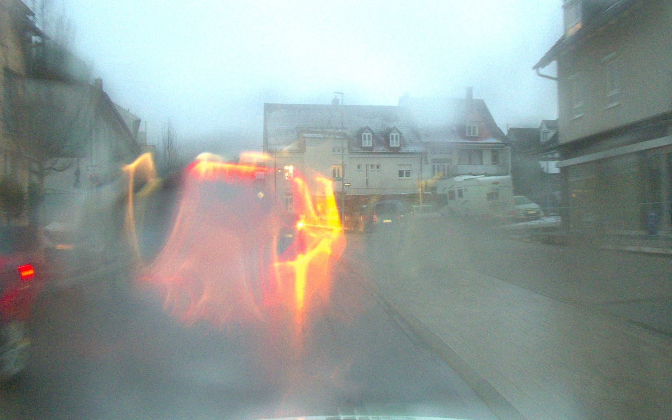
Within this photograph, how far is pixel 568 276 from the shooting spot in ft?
37.8

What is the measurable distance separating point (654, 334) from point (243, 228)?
59.9 m

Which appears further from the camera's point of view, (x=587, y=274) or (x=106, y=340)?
(x=587, y=274)

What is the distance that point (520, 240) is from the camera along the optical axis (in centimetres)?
2255

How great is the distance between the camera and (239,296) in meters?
9.73

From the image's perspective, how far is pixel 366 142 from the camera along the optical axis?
57118 millimetres

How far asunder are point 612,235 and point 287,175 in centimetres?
4101

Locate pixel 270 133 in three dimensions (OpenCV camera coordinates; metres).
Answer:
(-7.19, -7.01, 56.90)

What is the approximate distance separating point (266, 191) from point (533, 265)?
174 ft

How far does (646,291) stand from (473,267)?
475 centimetres

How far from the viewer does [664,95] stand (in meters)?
16.3

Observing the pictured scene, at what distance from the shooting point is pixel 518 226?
30.8 meters

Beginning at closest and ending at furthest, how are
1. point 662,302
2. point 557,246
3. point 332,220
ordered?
1. point 662,302
2. point 557,246
3. point 332,220

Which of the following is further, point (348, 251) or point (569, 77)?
point (569, 77)

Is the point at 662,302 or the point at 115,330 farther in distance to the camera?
the point at 662,302

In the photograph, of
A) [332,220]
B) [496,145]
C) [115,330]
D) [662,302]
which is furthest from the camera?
[496,145]

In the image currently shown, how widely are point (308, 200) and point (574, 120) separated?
35733 mm

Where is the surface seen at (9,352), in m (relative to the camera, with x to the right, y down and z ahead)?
(-2.98, 1.25, 5.08)

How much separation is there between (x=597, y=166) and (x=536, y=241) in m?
3.61

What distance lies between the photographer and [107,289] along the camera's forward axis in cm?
1644

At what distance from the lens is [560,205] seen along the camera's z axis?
19.6 m

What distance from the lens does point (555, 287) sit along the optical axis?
1018 centimetres

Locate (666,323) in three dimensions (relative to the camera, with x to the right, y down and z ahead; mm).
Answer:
(3983, 1364, 6922)
